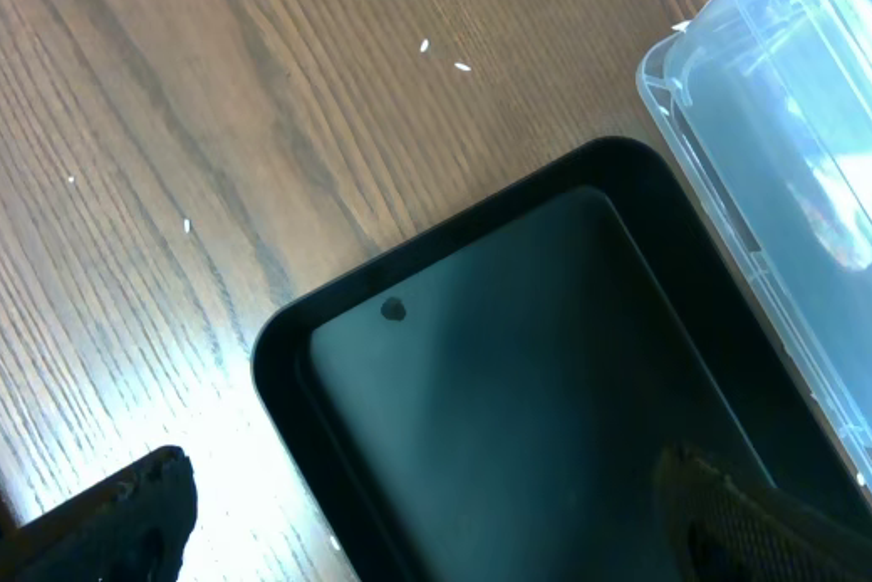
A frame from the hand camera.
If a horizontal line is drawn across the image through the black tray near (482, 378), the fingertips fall below it.
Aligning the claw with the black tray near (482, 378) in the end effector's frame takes 0.028 m right and 0.079 m down.
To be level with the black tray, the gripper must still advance 0.136 m.
